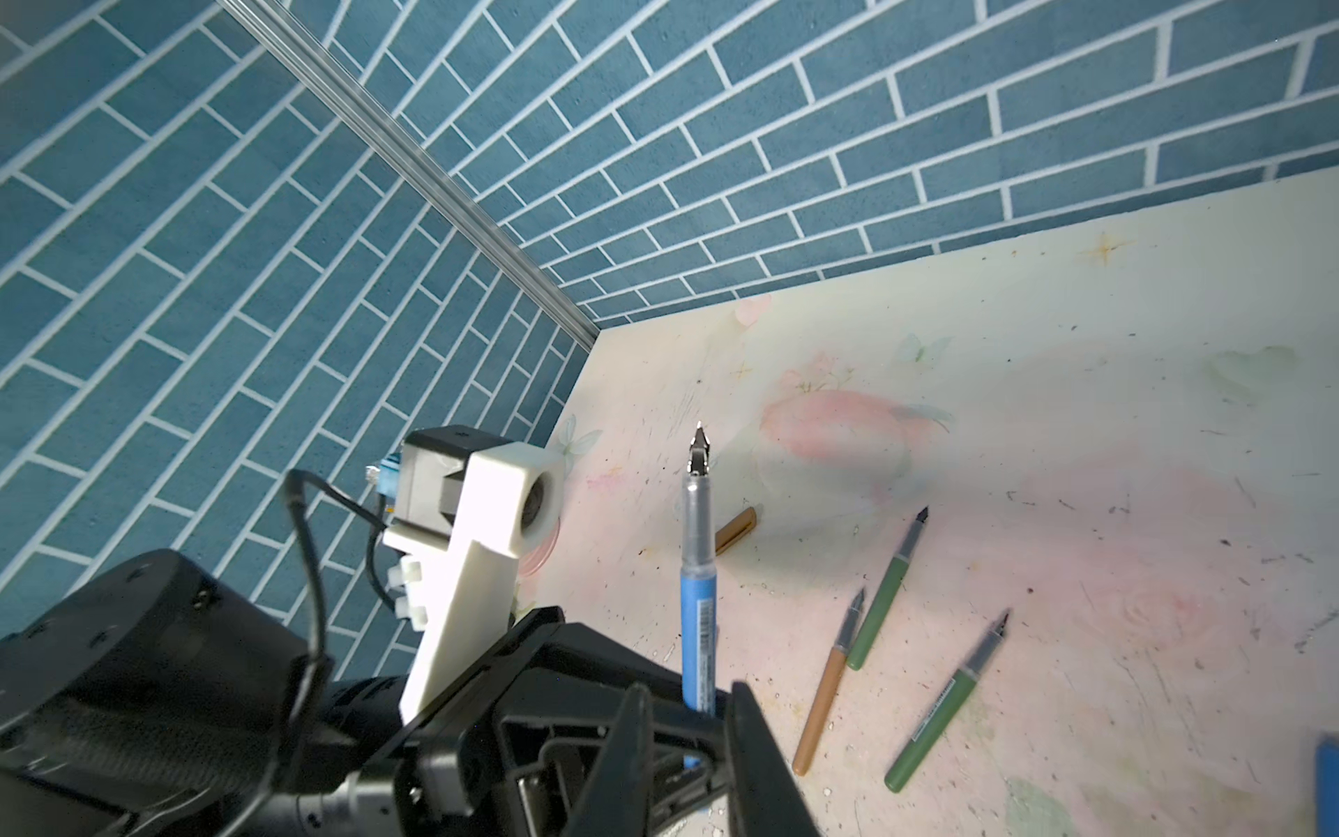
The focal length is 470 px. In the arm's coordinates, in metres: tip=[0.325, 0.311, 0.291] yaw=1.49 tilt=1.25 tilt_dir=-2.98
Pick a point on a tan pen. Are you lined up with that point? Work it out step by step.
Tan pen: pixel (834, 667)
Going straight down, the gripper lands at: (954, 813)
Error right in the picture: about -0.049 m
Error up in the picture: about 0.078 m
Picture right, in the arm's axes = (cos(yaw), sin(yaw)) = (cos(1.49), sin(1.49)) = (0.081, 0.997)
Picture up, in the arm's axes = (-sin(yaw), cos(yaw)) = (-0.997, 0.081)
Move = error right * picture right + error up * picture up = -0.049 * (0.081, 0.997) + 0.078 * (-0.997, 0.081) = (-0.082, -0.043) m
Target = tip + move = (0.325, 0.311) + (-0.082, -0.043) = (0.243, 0.268) m
Distance to move = sqrt((-0.082)^2 + (-0.043)^2) = 0.093 m
Lined up (within 0.02 m)? 0.093 >= 0.02, so no
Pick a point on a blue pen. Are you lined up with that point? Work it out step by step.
Blue pen: pixel (690, 617)
Going straight down, the gripper lands at: (954, 813)
Error right in the picture: about -0.019 m
Error up in the picture: about 0.031 m
Picture right, in the arm's axes = (cos(yaw), sin(yaw)) = (cos(1.49), sin(1.49)) = (0.081, 0.997)
Picture up, in the arm's axes = (-sin(yaw), cos(yaw)) = (-0.997, 0.081)
Move = error right * picture right + error up * picture up = -0.019 * (0.081, 0.997) + 0.031 * (-0.997, 0.081) = (-0.032, -0.016) m
Target = tip + move = (0.325, 0.311) + (-0.032, -0.016) = (0.293, 0.295) m
Distance to move = sqrt((-0.032)^2 + (-0.016)^2) = 0.036 m
Lined up (within 0.02 m)? 0.036 >= 0.02, so no
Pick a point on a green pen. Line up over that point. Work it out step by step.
Green pen: pixel (969, 672)
Going straight down, the gripper lands at: (954, 813)
Error right in the picture: about 0.031 m
Error up in the picture: about 0.064 m
Picture right, in the arm's axes = (cos(yaw), sin(yaw)) = (cos(1.49), sin(1.49)) = (0.081, 0.997)
Picture up, in the arm's axes = (-sin(yaw), cos(yaw)) = (-0.997, 0.081)
Move = error right * picture right + error up * picture up = 0.031 * (0.081, 0.997) + 0.064 * (-0.997, 0.081) = (-0.061, 0.036) m
Target = tip + move = (0.325, 0.311) + (-0.061, 0.036) = (0.264, 0.347) m
Distance to move = sqrt((-0.061)^2 + 0.036^2) = 0.071 m
Lined up before moving (within 0.02 m)? 0.071 >= 0.02, so no
